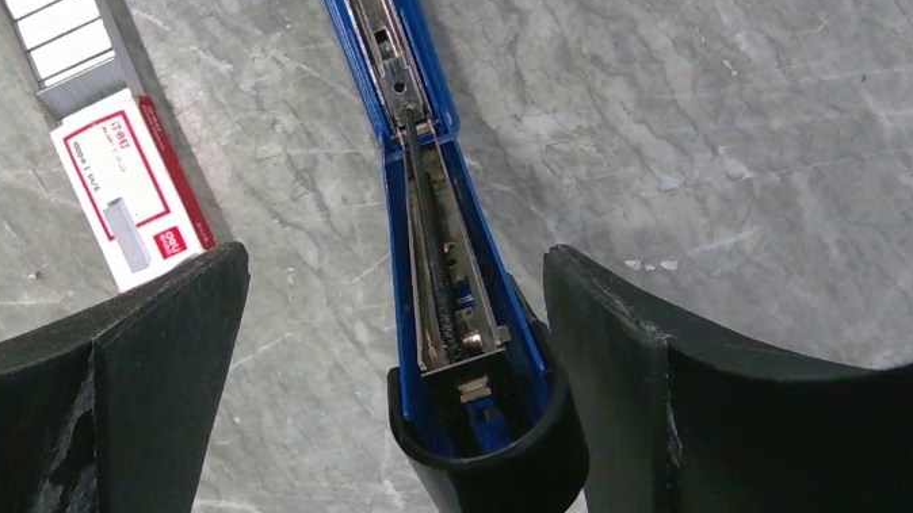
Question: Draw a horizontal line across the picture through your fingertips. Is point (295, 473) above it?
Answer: no

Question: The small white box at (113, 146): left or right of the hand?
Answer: left

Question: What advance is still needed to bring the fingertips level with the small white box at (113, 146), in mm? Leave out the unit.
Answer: 70

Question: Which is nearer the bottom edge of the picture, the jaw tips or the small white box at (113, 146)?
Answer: the jaw tips

